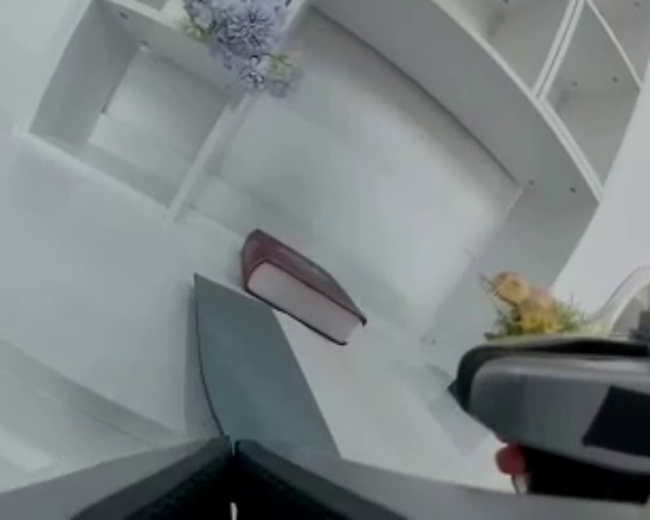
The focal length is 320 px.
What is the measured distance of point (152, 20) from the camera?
0.354 m

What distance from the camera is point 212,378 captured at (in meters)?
0.174

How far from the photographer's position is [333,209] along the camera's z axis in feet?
2.466

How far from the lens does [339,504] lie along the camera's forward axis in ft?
0.204

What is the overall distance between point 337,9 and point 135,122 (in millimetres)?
481

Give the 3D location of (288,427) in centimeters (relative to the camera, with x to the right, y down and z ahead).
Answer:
(-1.8, 10.3, 18.4)

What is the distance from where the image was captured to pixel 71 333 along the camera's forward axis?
0.419ft

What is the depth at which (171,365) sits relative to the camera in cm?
16.4

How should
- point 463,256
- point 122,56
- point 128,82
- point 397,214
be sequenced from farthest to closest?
point 463,256, point 397,214, point 128,82, point 122,56

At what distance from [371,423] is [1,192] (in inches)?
15.17

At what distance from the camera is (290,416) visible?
0.647 feet

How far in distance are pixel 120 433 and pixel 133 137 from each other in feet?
2.141

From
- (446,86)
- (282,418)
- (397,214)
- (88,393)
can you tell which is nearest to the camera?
(88,393)

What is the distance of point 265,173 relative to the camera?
688 mm

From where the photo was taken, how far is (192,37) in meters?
0.367

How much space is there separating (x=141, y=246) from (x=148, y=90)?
0.483 m

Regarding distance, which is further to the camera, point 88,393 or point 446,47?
point 446,47

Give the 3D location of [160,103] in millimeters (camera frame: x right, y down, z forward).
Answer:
(-326, -340, 584)

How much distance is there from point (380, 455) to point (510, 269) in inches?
27.40

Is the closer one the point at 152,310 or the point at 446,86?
the point at 152,310

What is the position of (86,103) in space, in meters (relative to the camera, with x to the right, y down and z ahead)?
(-0.424, -0.309, 0.463)

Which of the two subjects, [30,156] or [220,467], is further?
[30,156]

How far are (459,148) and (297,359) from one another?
28.24 inches
